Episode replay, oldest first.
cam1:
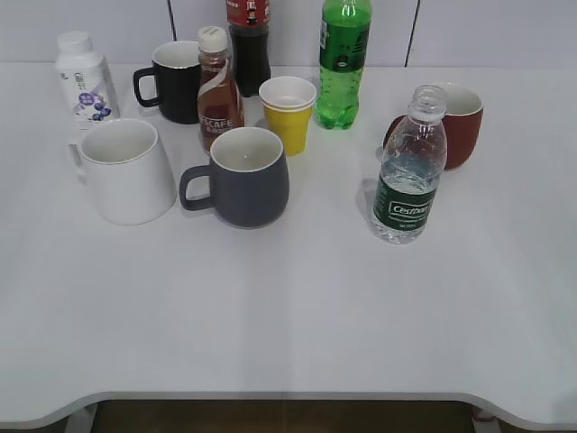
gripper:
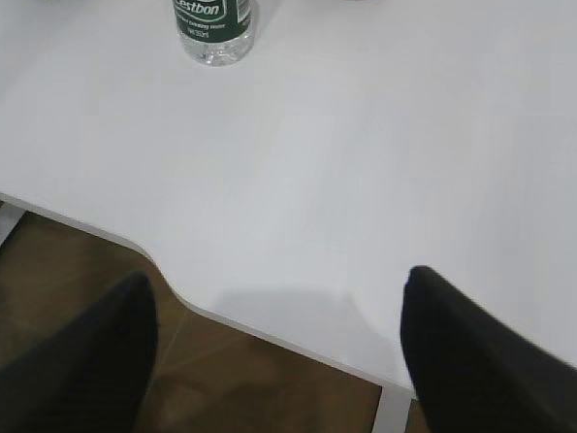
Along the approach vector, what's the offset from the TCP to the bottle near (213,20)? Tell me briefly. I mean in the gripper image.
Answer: Approximately 24.6 cm.
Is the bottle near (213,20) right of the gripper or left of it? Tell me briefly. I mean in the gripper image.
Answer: Left, I think.
